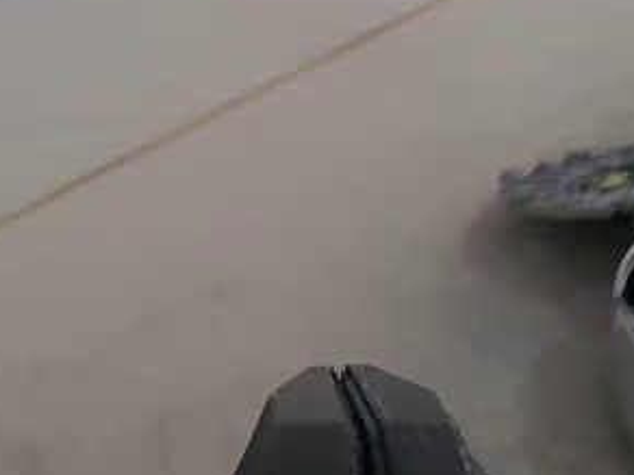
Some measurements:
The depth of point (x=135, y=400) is 19.1 centimeters.
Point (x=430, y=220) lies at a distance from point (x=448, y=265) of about 2.6 centimeters.
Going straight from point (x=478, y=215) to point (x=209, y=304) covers 8.3 centimeters.
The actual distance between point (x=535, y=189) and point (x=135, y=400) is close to 12.1 centimeters.
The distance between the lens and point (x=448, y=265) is 22.8 centimeters.
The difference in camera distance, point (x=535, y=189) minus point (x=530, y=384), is 5.4 centimeters.
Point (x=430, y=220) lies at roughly 25.1 centimeters from the camera.
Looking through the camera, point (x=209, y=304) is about 22.4 centimeters away.
